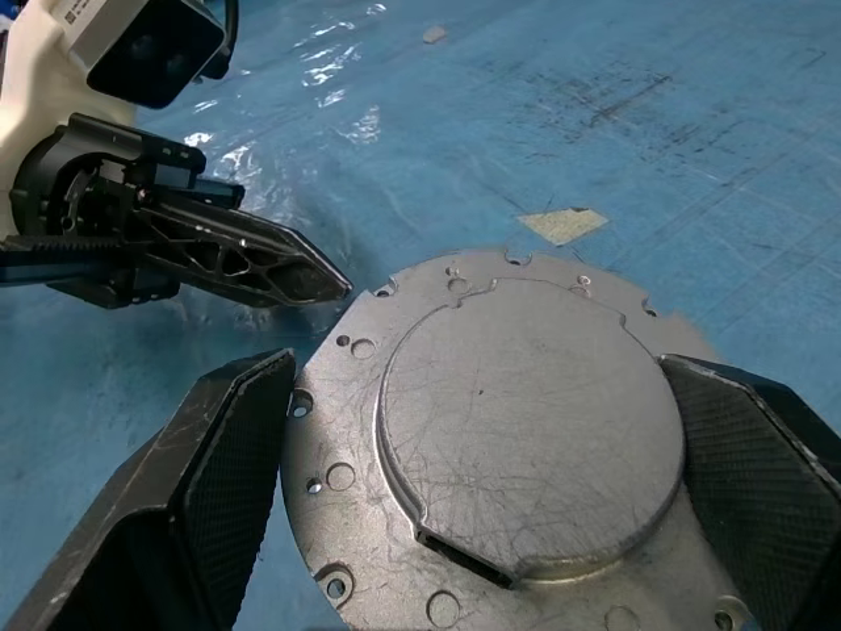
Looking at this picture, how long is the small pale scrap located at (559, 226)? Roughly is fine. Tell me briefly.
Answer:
Around 0.03 m, longest side.
